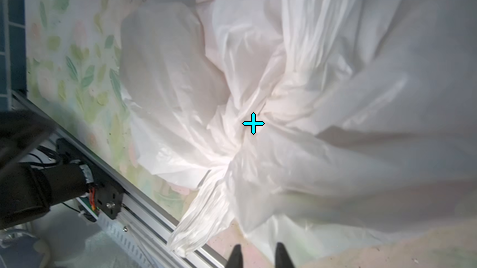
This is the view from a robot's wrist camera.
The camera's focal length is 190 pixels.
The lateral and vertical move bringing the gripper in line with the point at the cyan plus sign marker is 0.0 cm right and 4.4 cm up.
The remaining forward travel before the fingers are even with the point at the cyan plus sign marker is 5.4 cm.
